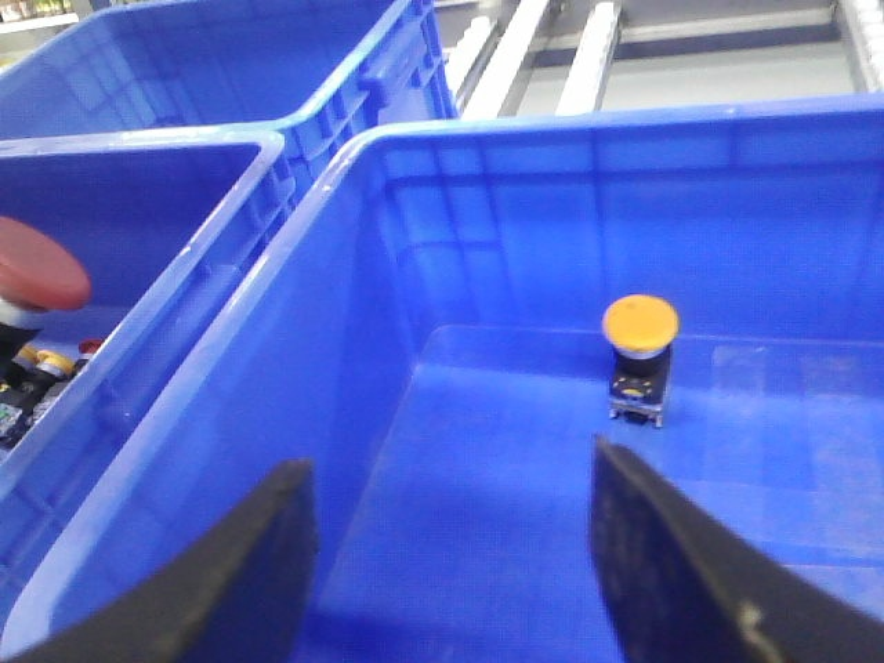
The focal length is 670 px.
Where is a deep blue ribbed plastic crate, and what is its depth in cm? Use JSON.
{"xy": [409, 344], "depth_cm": 45.2}
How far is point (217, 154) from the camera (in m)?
0.423
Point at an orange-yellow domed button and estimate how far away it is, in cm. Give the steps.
Pixel: (640, 323)
Opposite edges: (602, 323), (677, 323)
Size in the image = 677 - 602 = 75 px
True size ≈ 3.7 cm
Distance from the camera = focal length * true size / size in the image = 670 * 3.7 / 75 = 33.1 cm
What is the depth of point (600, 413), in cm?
39.9
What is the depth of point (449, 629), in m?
0.311
